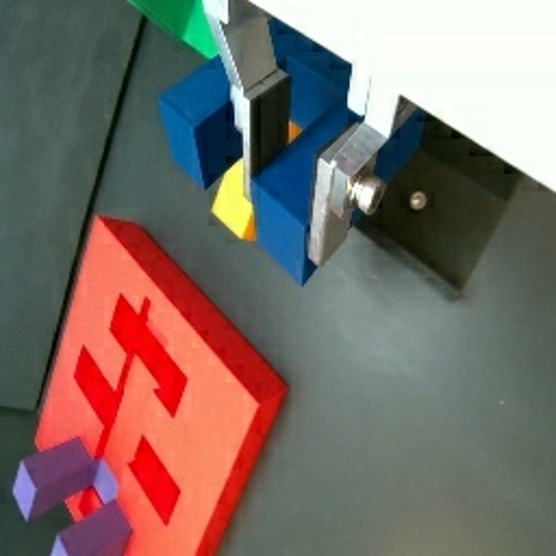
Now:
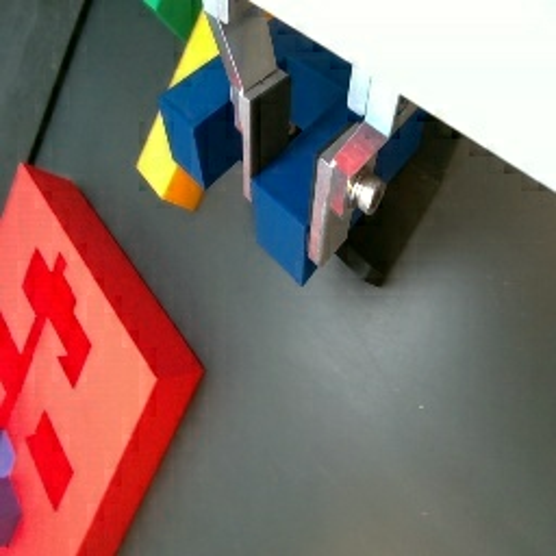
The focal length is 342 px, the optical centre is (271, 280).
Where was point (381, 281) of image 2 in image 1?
[456, 295]
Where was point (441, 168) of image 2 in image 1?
[509, 191]
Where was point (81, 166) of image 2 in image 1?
[142, 207]
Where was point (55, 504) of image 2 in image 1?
[165, 520]
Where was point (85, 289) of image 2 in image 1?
[174, 326]
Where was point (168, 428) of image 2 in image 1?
[259, 442]
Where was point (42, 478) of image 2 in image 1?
[149, 498]
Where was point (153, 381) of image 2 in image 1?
[255, 406]
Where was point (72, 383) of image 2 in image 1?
[171, 412]
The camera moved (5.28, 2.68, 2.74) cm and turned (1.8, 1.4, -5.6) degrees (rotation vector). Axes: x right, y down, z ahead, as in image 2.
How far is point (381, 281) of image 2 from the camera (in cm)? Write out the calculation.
Match in image 1: (456, 295)
Lens distortion: small
Corrected for the turn = (456, 295) rotated by (-1.8, -1.4, 5.6) degrees = (443, 323)
Disparity in x = 443 - 381 = 62 px
Pixels from centre = 443 - 271 = 172 px
Depth = (focal length * move right - pixels from centre * move ahead) / disparity = (342 * 5.28 - 172 * 2.74) / 62 = (1805.76 - 471.28) / 62 = 1334.48 / 62 = 21.5 cm
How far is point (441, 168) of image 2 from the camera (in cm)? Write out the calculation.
Match in image 1: (509, 191)
Lens distortion: small, but non-square pixels can throw off triangulation
Depth by eye ≈ 19.2 cm
